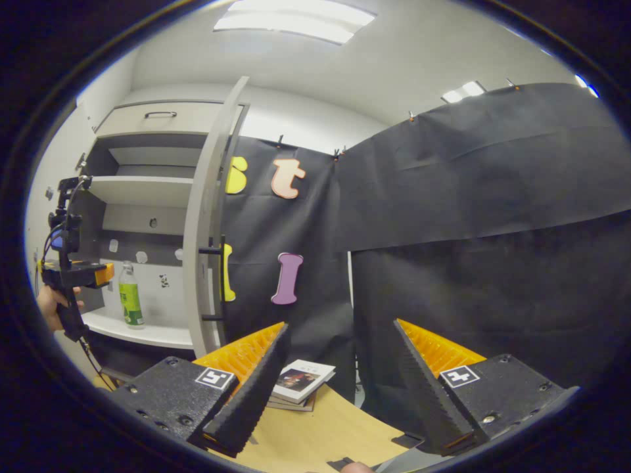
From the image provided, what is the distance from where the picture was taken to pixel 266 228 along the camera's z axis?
109.4 centimetres

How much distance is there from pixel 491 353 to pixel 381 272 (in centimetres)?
64.6

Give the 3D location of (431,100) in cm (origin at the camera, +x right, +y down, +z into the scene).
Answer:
(117.0, -166.0, 152.1)

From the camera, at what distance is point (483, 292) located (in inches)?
20.88

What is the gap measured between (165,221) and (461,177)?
1.060 meters

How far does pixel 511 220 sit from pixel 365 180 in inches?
30.09

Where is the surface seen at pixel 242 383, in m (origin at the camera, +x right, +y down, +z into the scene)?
(-0.036, 0.076, 0.070)

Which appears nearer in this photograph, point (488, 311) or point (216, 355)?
point (216, 355)

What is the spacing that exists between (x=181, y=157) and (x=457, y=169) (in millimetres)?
1008

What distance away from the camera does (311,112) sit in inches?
60.21

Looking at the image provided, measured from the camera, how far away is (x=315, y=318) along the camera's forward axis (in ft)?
3.801

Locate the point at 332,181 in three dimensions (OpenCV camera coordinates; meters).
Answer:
(0.109, -0.407, 1.322)

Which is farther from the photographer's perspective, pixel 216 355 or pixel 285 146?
pixel 285 146

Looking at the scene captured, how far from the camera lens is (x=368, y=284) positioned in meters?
0.987

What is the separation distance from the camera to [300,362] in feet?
2.497

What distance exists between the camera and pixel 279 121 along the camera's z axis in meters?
1.313

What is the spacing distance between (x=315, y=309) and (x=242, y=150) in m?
1.131

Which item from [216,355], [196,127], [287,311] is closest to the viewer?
[216,355]

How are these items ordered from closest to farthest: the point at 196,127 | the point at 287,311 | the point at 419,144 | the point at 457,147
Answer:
1. the point at 196,127
2. the point at 457,147
3. the point at 419,144
4. the point at 287,311

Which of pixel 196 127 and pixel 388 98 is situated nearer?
pixel 196 127

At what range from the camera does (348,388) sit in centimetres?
113.1

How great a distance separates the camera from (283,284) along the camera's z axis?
3.612 feet

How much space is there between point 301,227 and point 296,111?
3.831 feet
